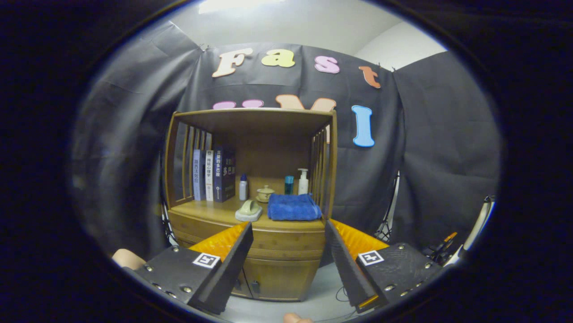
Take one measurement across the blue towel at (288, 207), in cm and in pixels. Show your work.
Actual size ≈ 17.3 cm
Opposite edges: (268, 207), (318, 207)
Size in the image = 318 - 268 = 50 px
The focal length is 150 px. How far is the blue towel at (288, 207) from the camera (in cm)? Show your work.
Distance from the camera = focal length × actual size / size in the image = 150 × 17.3 / 50 = 51.9 cm
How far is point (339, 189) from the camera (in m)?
0.859
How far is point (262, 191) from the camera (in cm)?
66.1
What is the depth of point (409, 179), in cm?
84.4
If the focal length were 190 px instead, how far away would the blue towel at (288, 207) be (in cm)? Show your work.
Distance from the camera = focal length × actual size / size in the image = 190 × 17.3 / 50 = 65.7 cm
